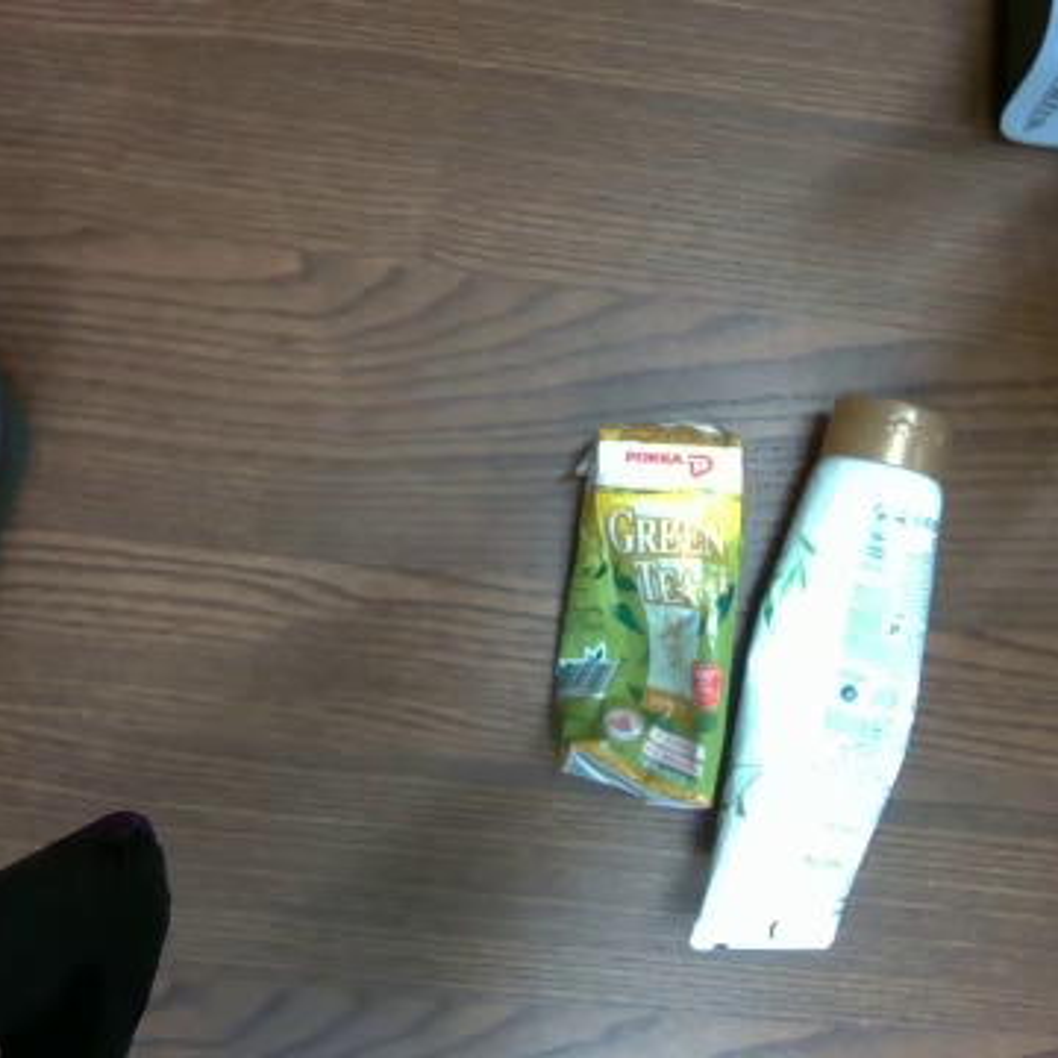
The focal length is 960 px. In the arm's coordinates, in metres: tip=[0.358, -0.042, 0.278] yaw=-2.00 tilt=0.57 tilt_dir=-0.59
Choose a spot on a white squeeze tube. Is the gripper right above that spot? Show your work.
White squeeze tube: pixel (839, 633)
Going straight down, the gripper lands at: (570, 697)
Error right in the picture ≈ 0.097 m
Error up in the picture ≈ 0.026 m
Picture right, in the arm's axes = (cos(yaw), sin(yaw)) = (cos(-2.00), sin(-2.00)) = (-0.416, -0.909)
Picture up, in the arm's axes = (-sin(yaw), cos(yaw)) = (0.909, -0.416)
Move = error right × picture right + error up × picture up = 0.097 × (-0.416, -0.909) + 0.026 × (0.909, -0.416) = (-0.017, -0.099) m
Target = tip + move = (0.358, -0.042) + (-0.017, -0.099) = (0.341, -0.141) m
Distance to move = √((-0.017)² + (-0.099)²) = 0.100 m
Lined up (within 0.02 m)? 0.100 ≥ 0.02, so no
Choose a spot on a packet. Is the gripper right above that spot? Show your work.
Packet: pixel (650, 615)
Going straight down, the gripper lands at: (570, 697)
Error right in the picture ≈ 0.028 m
Error up in the picture ≈ 0.030 m
Picture right, in the arm's axes = (cos(yaw), sin(yaw)) = (cos(-2.00), sin(-2.00)) = (-0.416, -0.909)
Picture up, in the arm's axes = (-sin(yaw), cos(yaw)) = (0.909, -0.416)
Move = error right × picture right + error up × picture up = 0.028 × (-0.416, -0.909) + 0.030 × (0.909, -0.416) = (0.016, -0.038) m
Target = tip + move = (0.358, -0.042) + (0.016, -0.038) = (0.374, -0.080) m
Distance to move = √(0.016² + (-0.038)²) = 0.041 m
Lined up (within 0.02 m)? 0.041 ≥ 0.02, so no
